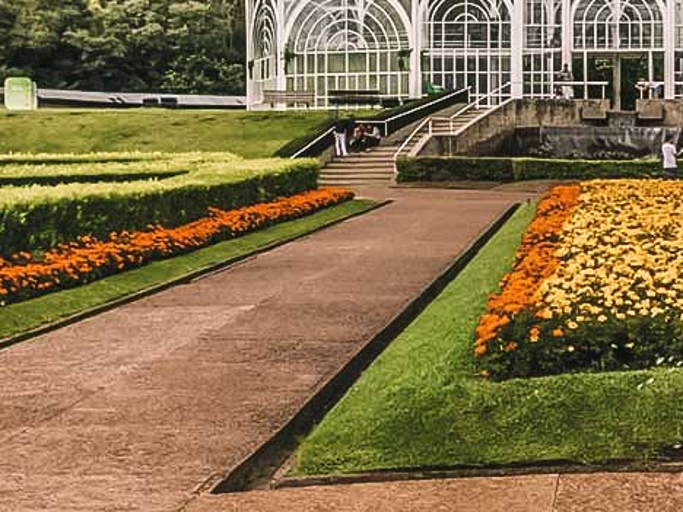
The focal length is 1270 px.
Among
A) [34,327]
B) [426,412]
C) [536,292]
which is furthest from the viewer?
[34,327]

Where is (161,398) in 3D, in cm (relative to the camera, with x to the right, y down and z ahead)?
(-101, 82, 778)

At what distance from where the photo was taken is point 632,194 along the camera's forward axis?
15.9 m

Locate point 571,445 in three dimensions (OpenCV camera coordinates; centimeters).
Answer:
(110, 91, 607)

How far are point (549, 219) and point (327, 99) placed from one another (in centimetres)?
3162

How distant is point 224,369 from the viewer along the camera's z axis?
27.9 ft

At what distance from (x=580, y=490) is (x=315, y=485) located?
1.20 meters

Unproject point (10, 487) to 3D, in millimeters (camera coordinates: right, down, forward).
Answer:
(-1425, 1018, 6131)

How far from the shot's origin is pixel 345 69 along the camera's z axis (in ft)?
148

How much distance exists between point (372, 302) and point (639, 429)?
5030 mm

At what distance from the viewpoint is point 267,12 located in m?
47.0

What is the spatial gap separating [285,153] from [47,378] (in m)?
21.9

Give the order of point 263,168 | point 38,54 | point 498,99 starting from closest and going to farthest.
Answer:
point 263,168, point 498,99, point 38,54

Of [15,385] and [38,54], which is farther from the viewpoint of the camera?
[38,54]

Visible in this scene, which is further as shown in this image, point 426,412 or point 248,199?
point 248,199

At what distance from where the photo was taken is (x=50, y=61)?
203ft

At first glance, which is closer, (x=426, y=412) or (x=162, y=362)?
(x=426, y=412)

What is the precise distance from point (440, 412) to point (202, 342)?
3.32 meters

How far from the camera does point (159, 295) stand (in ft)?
39.6

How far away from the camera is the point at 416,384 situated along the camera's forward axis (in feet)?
23.5

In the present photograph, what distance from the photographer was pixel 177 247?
585 inches

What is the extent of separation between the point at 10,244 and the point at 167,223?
11.9ft

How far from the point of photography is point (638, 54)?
4218 centimetres
